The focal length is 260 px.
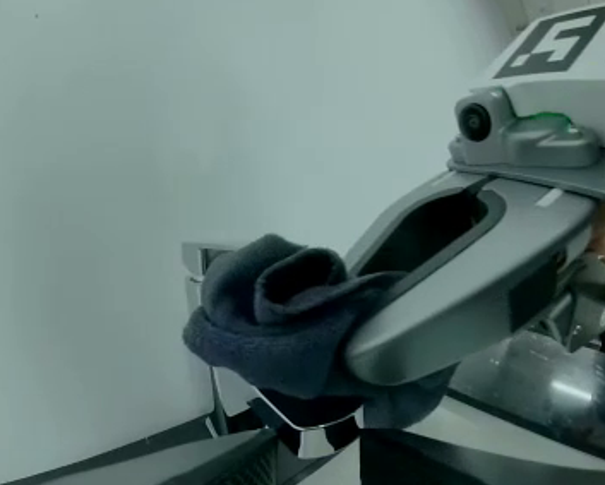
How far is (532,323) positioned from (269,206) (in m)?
0.24

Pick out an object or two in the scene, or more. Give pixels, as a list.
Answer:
- cloth [276,311]

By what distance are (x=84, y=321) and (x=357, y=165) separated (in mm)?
352

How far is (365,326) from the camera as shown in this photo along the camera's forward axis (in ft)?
0.26

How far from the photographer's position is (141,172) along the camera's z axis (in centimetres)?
19.3

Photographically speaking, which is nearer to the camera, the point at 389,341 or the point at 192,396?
the point at 389,341

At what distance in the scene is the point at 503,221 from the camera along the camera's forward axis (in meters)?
0.08

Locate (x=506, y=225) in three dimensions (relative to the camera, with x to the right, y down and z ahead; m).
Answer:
(0.071, -0.009, 0.078)

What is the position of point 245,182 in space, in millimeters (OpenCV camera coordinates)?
(-54, -59, 255)

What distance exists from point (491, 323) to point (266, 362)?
2.87 inches

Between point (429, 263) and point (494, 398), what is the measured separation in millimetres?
255

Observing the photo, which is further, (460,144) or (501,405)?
(501,405)

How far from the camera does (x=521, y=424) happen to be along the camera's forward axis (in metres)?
0.17

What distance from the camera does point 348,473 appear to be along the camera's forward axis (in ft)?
0.49

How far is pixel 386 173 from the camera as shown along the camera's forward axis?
407 mm

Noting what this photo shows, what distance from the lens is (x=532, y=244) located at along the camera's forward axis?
6.5cm

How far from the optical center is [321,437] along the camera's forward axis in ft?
0.25

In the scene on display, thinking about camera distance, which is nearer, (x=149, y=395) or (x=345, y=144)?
(x=149, y=395)
